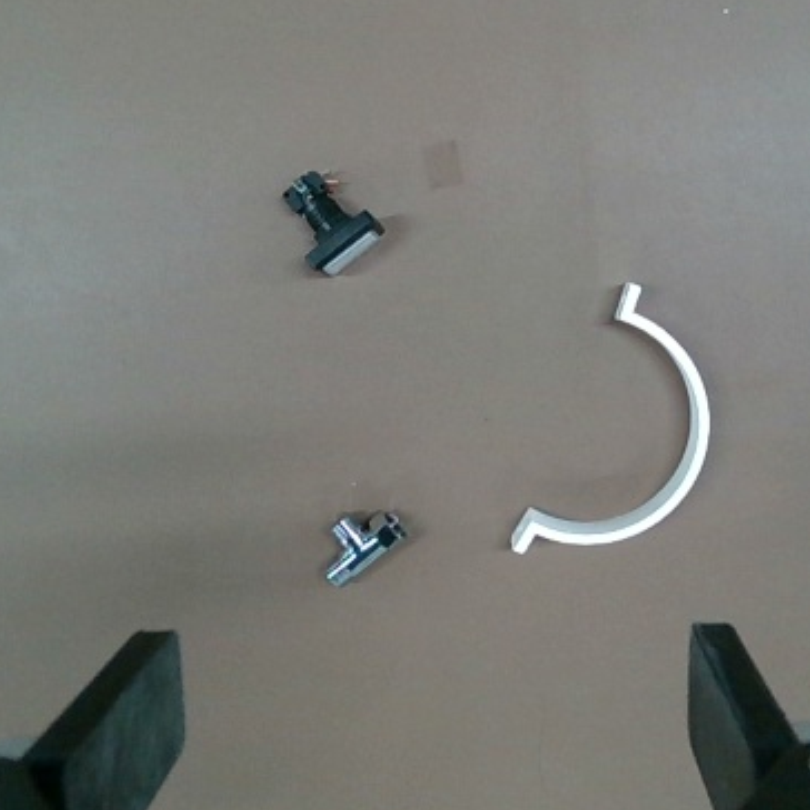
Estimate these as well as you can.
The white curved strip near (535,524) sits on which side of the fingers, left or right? right
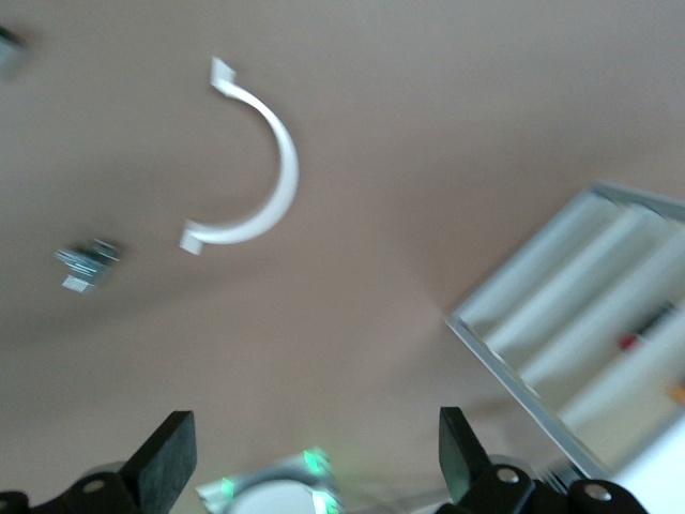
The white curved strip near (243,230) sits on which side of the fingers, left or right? left
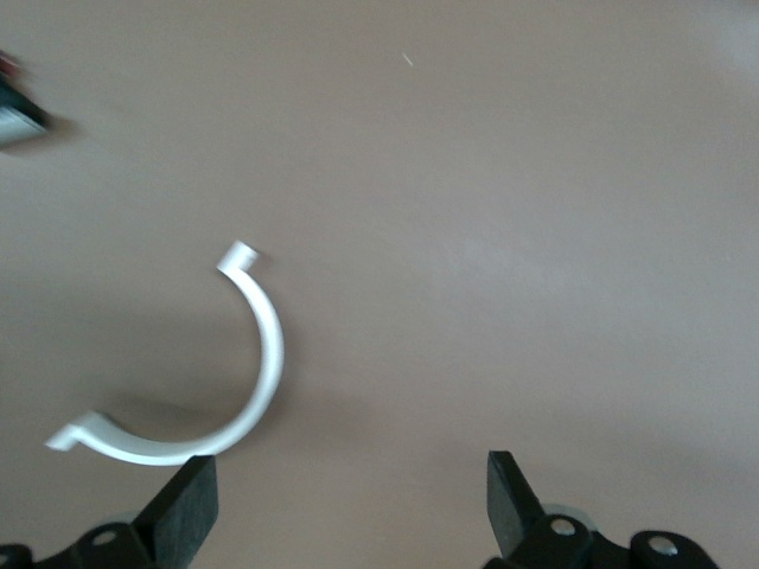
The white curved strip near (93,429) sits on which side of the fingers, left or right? left
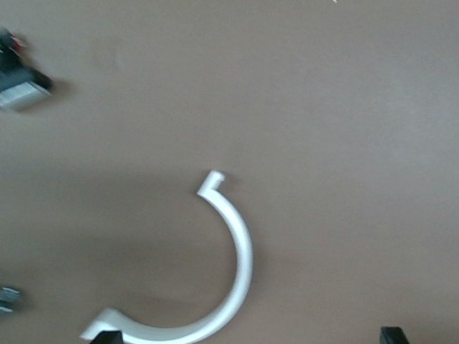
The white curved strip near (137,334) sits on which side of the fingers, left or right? left
